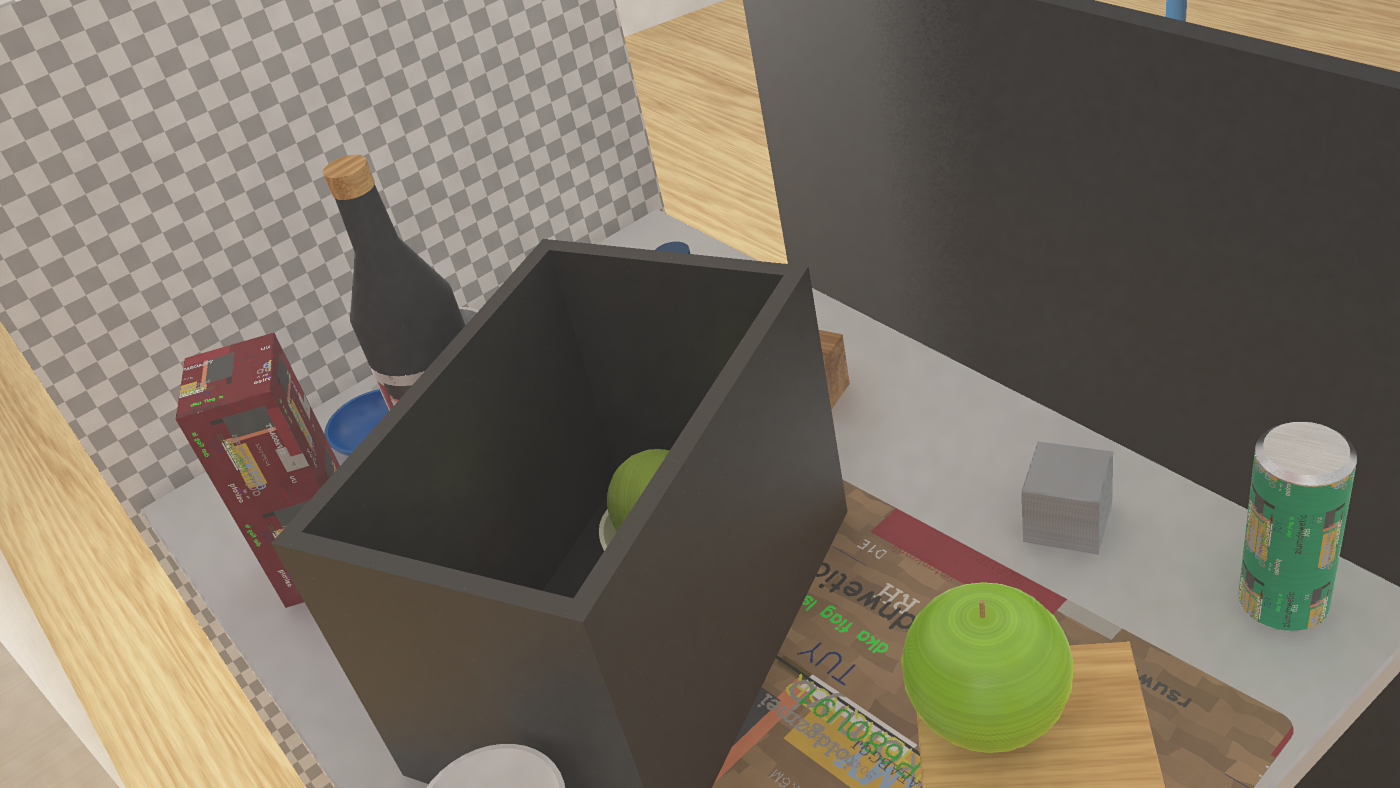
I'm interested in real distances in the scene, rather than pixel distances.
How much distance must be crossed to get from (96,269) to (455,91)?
1.100 ft

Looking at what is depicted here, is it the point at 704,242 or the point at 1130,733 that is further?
the point at 704,242

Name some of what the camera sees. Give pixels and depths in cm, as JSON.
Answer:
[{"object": "box", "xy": [255, 442], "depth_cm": 88.5}]

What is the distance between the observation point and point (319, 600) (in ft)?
2.37

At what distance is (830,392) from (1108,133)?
11.87 inches

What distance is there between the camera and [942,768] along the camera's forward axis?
0.63 m

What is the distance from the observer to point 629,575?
2.139 feet

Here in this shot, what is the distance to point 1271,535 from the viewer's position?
75.3cm

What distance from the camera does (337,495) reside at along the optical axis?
2.384ft

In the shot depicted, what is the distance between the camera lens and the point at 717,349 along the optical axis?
87.8cm

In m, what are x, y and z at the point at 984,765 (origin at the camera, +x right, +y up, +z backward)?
(0.138, -0.180, -0.623)

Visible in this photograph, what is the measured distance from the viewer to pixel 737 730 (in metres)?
0.81

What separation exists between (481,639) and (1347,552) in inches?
29.63

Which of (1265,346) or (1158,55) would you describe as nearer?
(1158,55)

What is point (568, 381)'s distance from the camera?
0.93m

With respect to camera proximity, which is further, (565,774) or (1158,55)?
(1158,55)

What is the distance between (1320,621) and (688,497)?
1.342ft

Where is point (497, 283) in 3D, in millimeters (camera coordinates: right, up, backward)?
(-197, 108, -1253)
